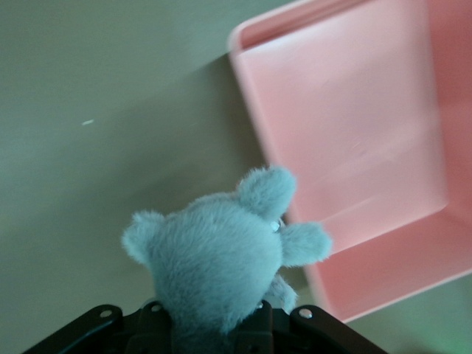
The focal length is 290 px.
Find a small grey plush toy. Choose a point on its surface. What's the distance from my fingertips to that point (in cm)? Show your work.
Where the fingertips would meet: pixel (218, 282), depth ≈ 16.4 cm
Small grey plush toy: pixel (214, 254), depth ≈ 10.9 cm
Ahead = object depth − fingertip depth = 10.9 − 16.4 = -5.5 cm
Right of the fingertips ≈ 0.2 cm
Down from the fingertips ≈ -3.1 cm
Distance = √(ahead² + right² + down²) = √((-5.5)² + 0.2² + (-3.1)²) = 6.3 cm
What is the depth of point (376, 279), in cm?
34.7
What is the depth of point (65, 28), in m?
0.276
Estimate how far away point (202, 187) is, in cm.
34.7
